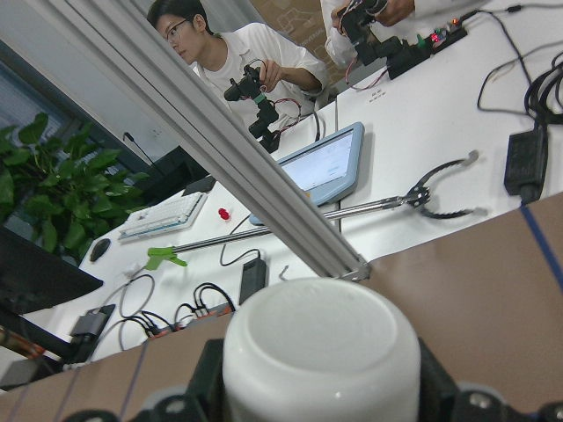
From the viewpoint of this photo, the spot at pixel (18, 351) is 1.243 meters away.
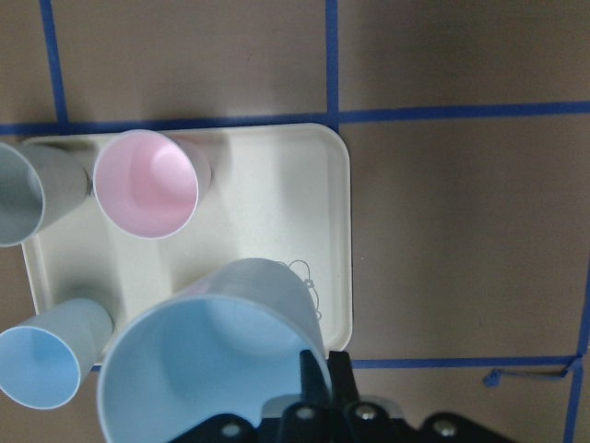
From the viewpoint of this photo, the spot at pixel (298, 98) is 0.373 meters away.
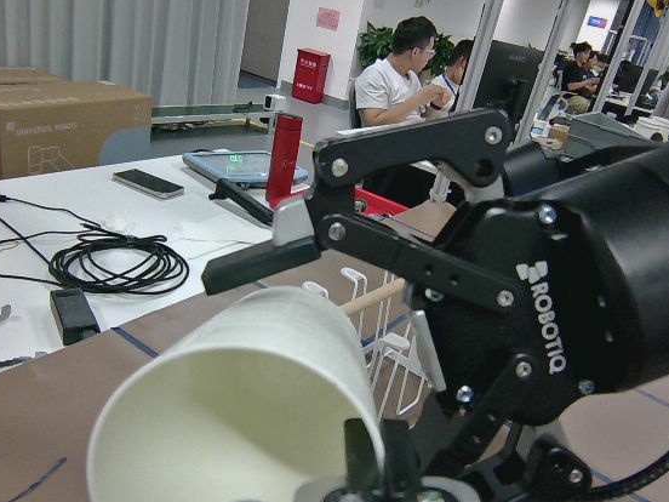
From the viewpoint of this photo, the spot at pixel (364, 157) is 0.168 meters away.
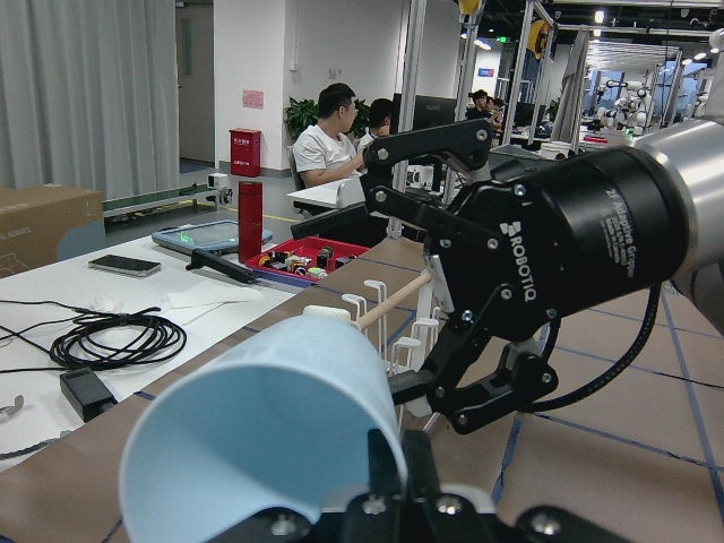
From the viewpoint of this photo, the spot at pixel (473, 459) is 0.638 meters away.
